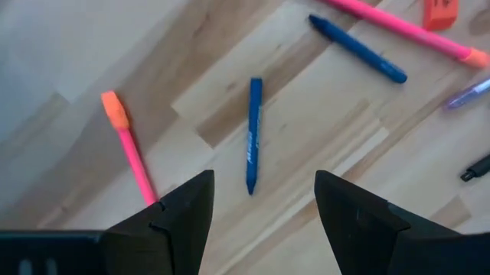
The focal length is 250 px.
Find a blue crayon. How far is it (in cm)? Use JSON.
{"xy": [251, 134], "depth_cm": 18.0}
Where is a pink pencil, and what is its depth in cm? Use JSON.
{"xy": [132, 151], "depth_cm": 17.0}
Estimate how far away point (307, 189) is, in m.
0.20
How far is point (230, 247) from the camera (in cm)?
20.3
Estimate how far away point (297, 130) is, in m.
0.19
